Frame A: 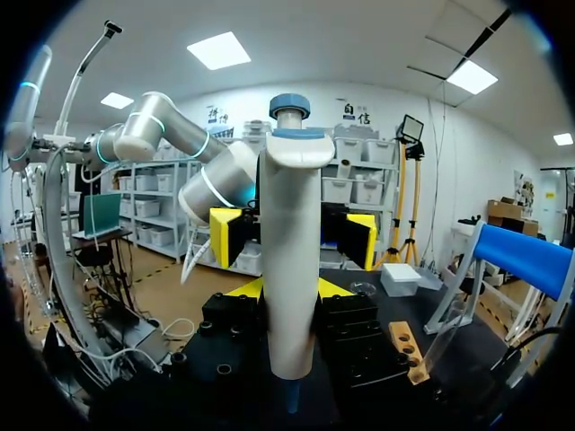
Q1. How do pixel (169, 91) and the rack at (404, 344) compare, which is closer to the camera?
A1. The closer one is the rack at (404, 344).

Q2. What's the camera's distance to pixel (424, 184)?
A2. Looks like 2.07 m.

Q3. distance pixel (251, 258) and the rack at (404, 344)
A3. Around 1.89 m.

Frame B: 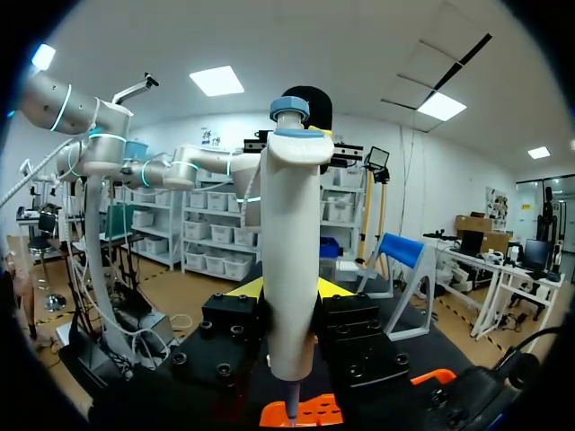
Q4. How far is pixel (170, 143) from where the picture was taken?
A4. It's 2.92 m away.

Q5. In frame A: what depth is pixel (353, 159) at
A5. Estimated at 1.78 m.

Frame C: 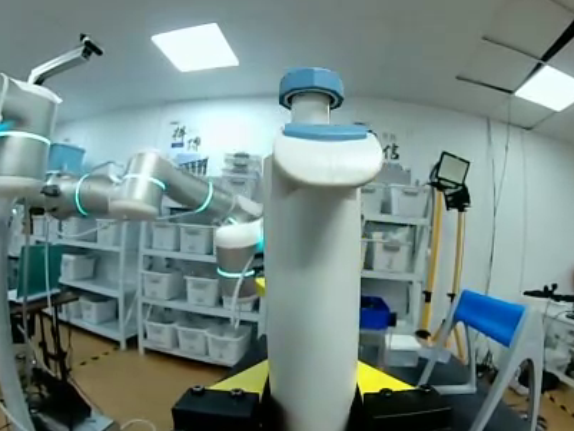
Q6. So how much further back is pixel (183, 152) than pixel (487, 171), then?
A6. Just about 0.55 m.

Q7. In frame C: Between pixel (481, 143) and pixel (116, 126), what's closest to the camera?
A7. Pixel (481, 143) is nearer the lens.

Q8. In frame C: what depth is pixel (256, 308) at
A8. Maybe 2.37 m.

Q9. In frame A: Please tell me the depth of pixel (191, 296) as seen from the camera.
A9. Around 1.53 m.

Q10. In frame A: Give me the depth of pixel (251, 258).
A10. Roughly 1.96 m from the viewpoint.

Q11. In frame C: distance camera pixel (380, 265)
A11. 2.11 m, roughly.

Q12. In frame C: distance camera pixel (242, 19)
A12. 1.83 m or so.

